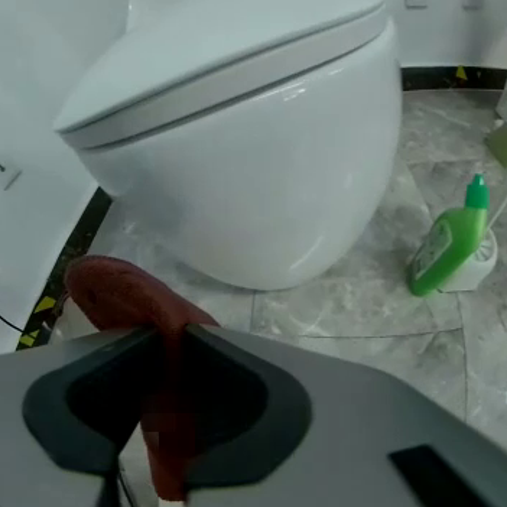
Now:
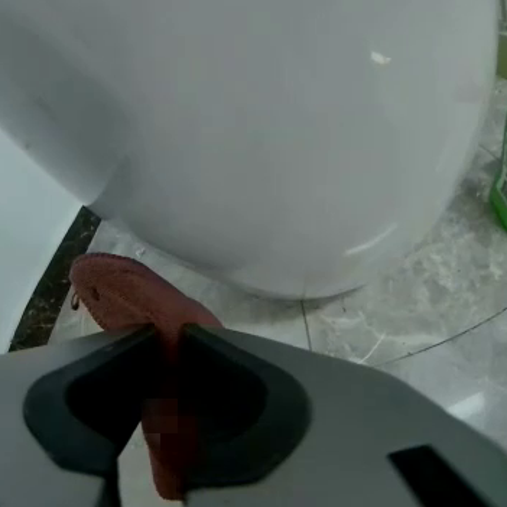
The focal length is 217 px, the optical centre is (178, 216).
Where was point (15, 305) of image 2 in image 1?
[51, 252]
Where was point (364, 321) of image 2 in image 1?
[286, 308]
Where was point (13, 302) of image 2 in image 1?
[50, 249]
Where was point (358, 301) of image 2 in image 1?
[287, 295]
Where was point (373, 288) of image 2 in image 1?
[299, 291]
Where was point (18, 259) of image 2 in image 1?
[55, 215]
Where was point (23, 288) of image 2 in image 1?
[58, 238]
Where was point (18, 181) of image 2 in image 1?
[56, 148]
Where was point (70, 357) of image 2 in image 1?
on the gripper
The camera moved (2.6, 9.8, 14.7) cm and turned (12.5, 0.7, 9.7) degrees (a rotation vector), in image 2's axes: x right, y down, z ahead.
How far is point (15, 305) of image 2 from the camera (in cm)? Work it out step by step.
Same point in image 1: (51, 252)
Lens distortion: too large to triangulate
Depth ~ 45.6 cm
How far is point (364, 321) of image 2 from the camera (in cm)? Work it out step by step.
Same point in image 1: (286, 308)
Lens distortion: too large to triangulate
Depth ~ 18.5 cm
